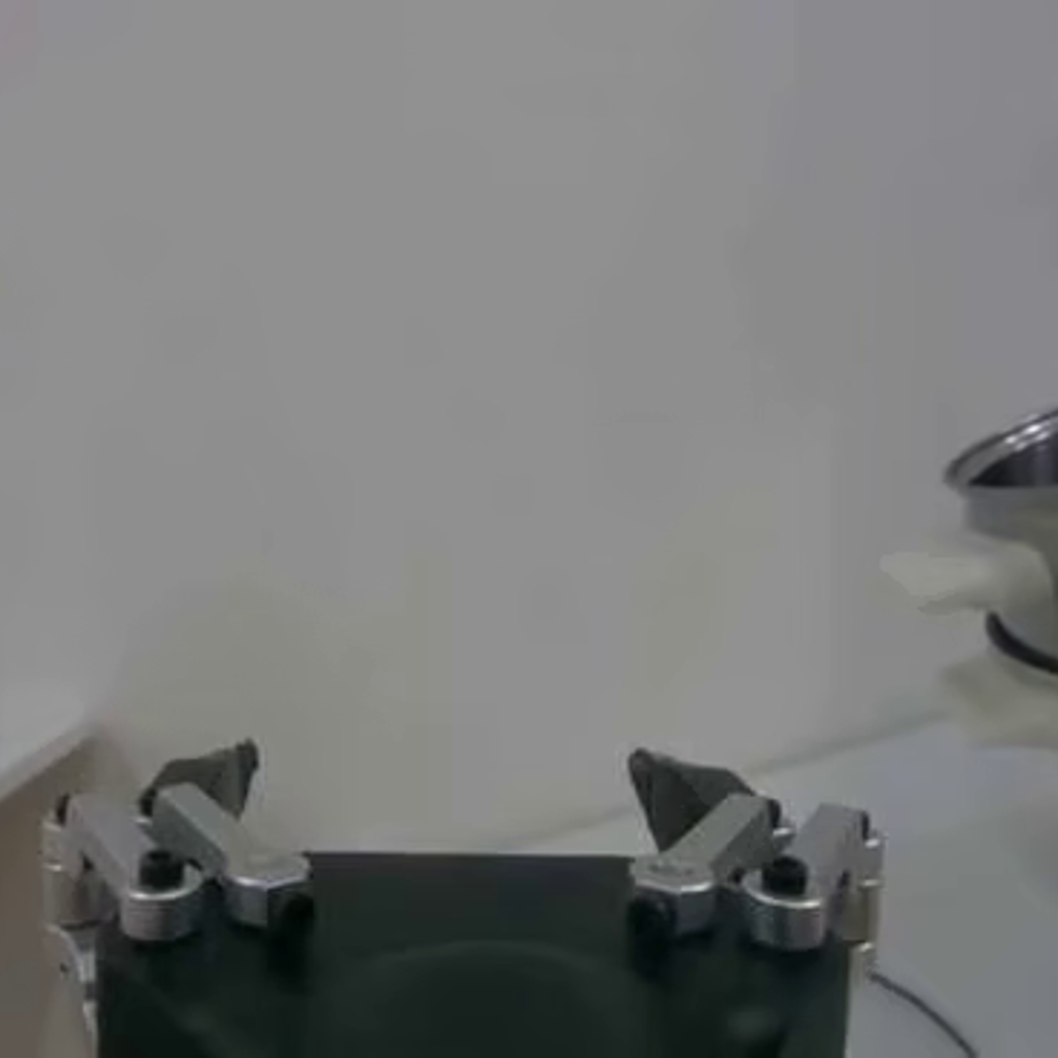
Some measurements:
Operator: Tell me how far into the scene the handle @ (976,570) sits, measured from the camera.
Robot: 35.5cm
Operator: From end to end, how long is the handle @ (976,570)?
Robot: 6.2cm
